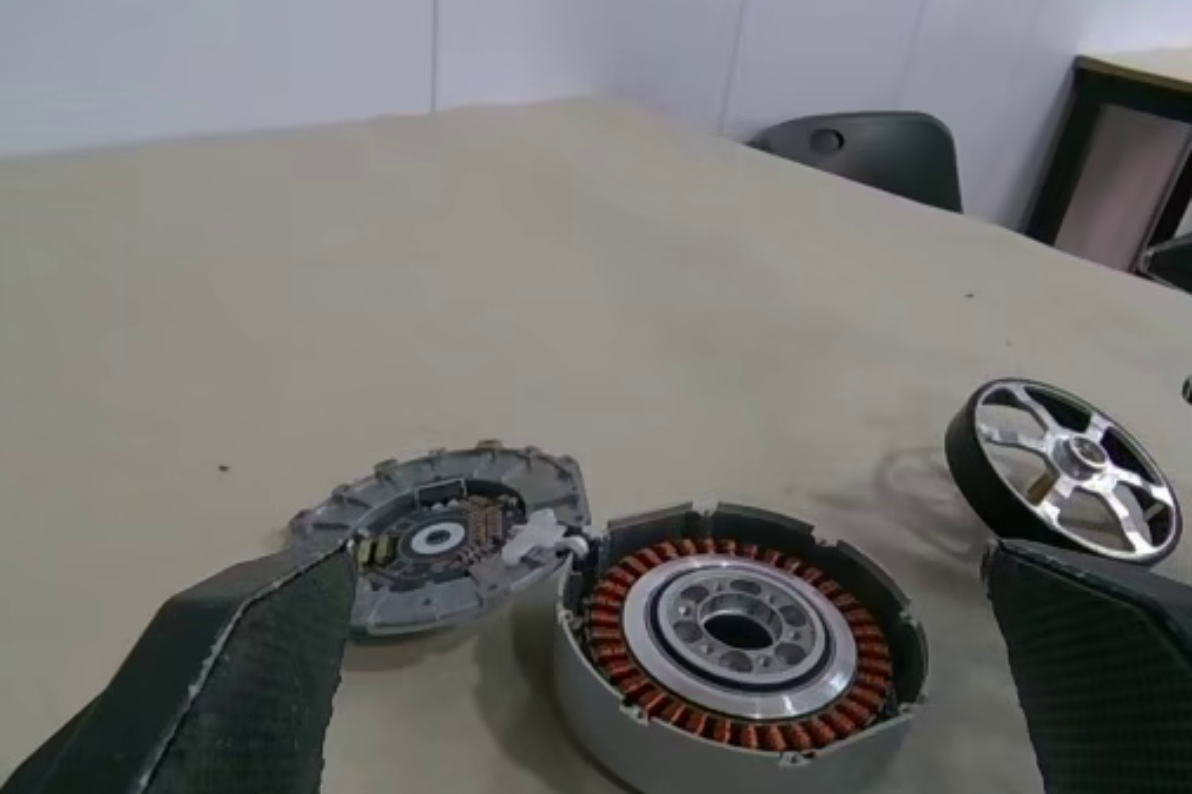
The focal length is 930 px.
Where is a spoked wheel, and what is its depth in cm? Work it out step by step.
Pixel: (1054, 474)
Edges: (946, 443), (1172, 491)
Span in pixels = sqrt((1172 - 946)^2 + (491 - 443)^2) = 231 px
Actual span ≈ 8.1 cm
Distance = focal length * actual span / span in pixels = 930 * 8.1 / 231 = 32.6 cm
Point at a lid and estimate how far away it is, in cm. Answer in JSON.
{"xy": [458, 528], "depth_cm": 27.2}
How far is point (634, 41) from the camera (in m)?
0.830
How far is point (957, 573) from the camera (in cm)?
30.7
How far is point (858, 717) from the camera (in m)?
0.216
